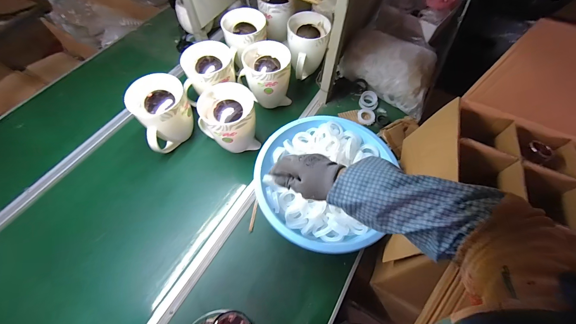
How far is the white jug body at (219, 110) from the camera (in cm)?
76.2
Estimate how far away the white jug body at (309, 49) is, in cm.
91.6
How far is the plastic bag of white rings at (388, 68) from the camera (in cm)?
92.0
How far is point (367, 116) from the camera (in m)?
0.887
